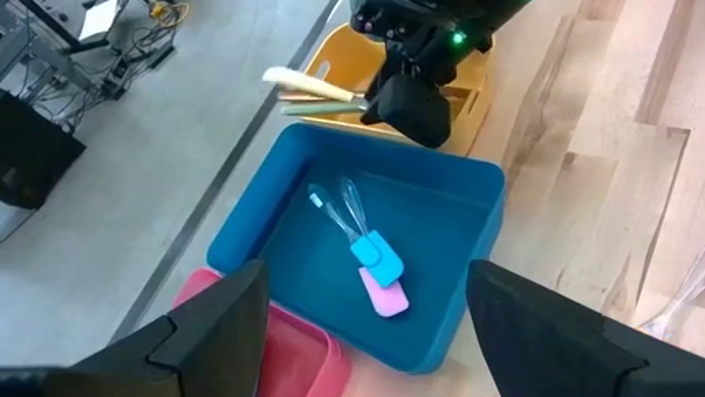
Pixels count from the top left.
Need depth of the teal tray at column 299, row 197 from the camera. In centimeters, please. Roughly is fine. 53 centimeters
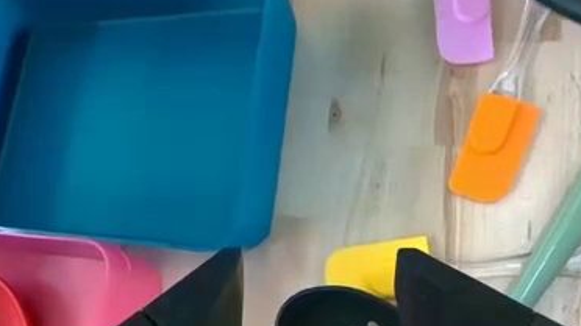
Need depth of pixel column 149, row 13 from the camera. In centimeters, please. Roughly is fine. 38 centimeters
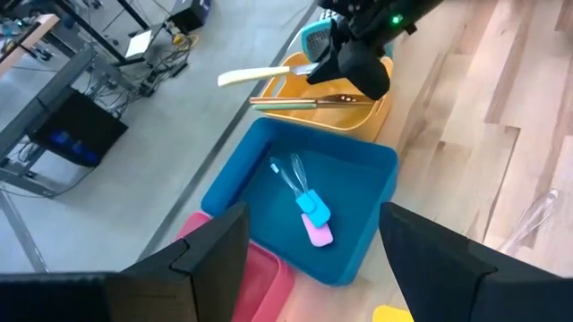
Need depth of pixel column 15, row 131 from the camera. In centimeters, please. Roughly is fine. 213 centimeters
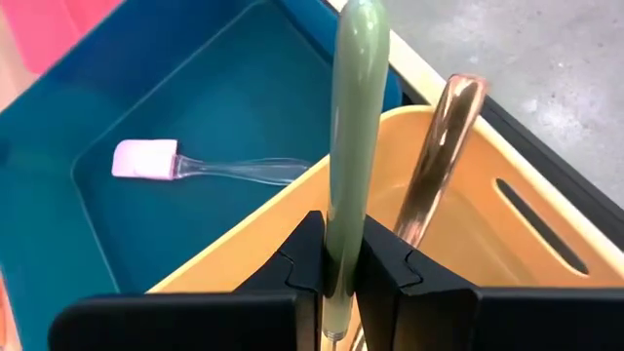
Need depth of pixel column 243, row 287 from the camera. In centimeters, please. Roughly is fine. 6 centimeters
